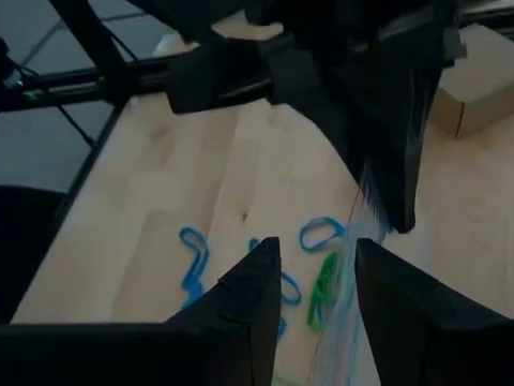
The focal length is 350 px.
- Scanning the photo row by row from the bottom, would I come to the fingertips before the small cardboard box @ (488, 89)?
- Yes.
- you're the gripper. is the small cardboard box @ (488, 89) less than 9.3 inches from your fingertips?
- No.
